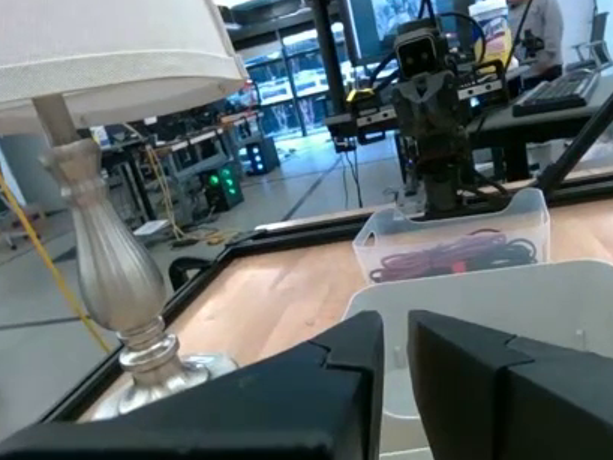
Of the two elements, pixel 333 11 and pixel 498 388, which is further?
pixel 333 11

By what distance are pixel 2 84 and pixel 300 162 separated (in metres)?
4.733

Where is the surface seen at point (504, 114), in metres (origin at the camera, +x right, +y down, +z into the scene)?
(0.477, -0.277, 1.136)

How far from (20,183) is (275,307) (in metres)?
5.344

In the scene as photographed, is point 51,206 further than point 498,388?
Yes

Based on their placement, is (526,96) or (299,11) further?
(299,11)

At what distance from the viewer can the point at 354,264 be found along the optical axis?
0.657 metres

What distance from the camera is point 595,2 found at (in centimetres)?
344.8

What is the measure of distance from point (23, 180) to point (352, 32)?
191.28 inches

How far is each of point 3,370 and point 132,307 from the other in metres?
3.002

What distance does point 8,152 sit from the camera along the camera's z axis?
5021mm

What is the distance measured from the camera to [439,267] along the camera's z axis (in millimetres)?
480

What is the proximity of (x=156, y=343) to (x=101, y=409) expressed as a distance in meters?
0.078

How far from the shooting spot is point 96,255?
0.354 meters

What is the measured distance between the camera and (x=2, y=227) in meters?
5.187

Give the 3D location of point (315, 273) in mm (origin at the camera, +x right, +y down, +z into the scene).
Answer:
(14, 60, 663)

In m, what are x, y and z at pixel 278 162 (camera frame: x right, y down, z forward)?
(-0.267, -0.669, 4.898)

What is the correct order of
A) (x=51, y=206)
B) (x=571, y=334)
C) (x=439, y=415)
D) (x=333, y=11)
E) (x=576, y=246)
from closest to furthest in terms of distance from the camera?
(x=439, y=415) < (x=571, y=334) < (x=576, y=246) < (x=333, y=11) < (x=51, y=206)

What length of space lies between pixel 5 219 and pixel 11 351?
8.678ft

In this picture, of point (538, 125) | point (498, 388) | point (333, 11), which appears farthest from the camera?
point (333, 11)

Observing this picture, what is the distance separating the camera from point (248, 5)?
175.08 inches

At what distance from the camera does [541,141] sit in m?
1.067

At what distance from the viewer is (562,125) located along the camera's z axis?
39.90 inches
